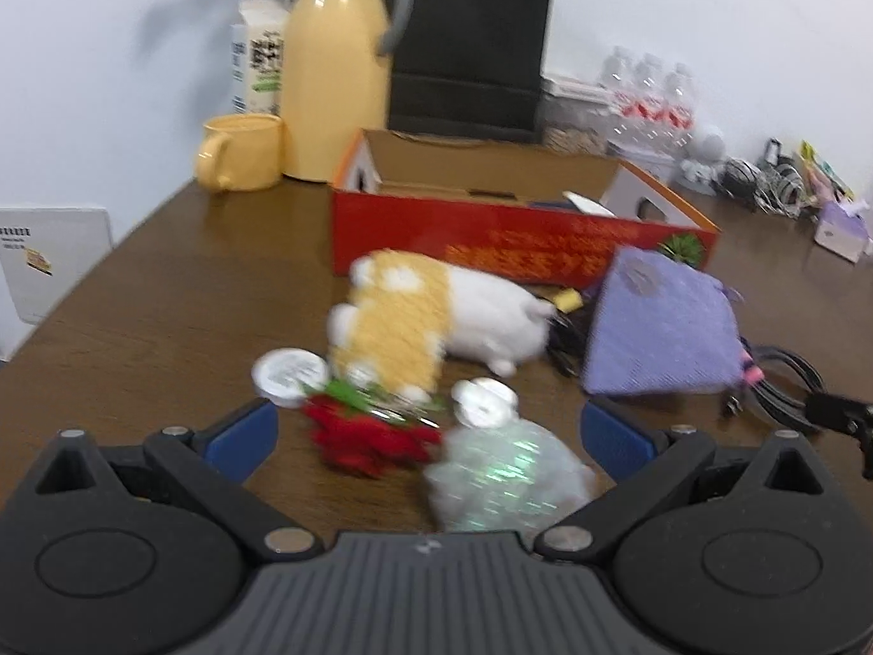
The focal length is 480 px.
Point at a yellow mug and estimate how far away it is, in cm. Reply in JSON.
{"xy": [240, 153], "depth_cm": 49.6}
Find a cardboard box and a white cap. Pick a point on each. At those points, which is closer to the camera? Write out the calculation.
Cardboard box: pixel (473, 228), depth ~ 34.8 cm
White cap: pixel (488, 403), depth ~ 23.5 cm
Comparison: 23.5 < 34.8
Closer: white cap
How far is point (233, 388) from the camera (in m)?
0.249
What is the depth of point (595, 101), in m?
0.621
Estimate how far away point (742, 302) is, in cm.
40.4
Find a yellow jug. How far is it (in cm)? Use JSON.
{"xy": [342, 38], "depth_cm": 48.4}
